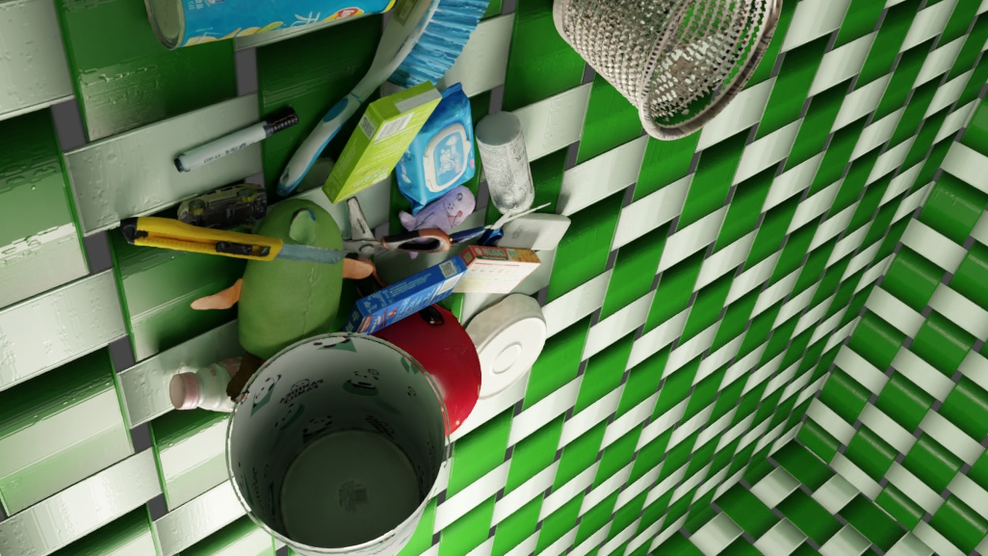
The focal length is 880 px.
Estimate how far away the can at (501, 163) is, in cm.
112.7
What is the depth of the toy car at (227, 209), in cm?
88.1
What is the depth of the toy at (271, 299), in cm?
97.6
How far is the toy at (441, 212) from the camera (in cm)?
110.9
